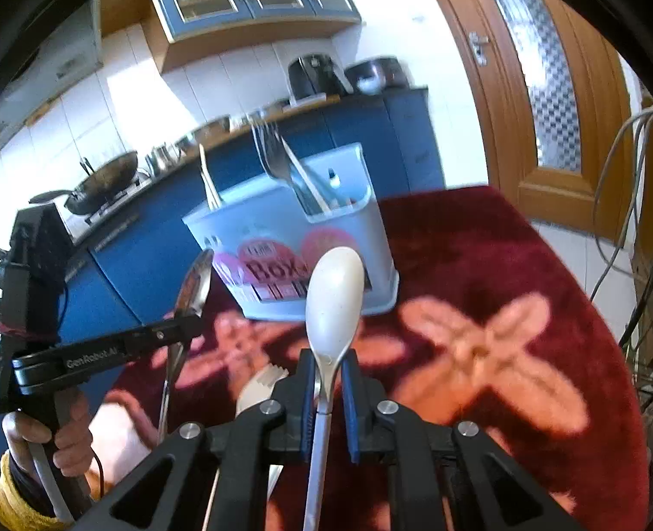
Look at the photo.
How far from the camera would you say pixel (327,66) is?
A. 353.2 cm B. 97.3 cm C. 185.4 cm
B.
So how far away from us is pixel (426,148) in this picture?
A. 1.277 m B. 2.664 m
A.
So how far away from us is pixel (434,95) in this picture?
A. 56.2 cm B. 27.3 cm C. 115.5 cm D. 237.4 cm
C.
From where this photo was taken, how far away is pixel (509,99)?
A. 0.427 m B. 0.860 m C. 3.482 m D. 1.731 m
B.
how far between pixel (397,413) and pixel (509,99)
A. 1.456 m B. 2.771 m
A.
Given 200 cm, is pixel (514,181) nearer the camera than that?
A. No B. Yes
B.
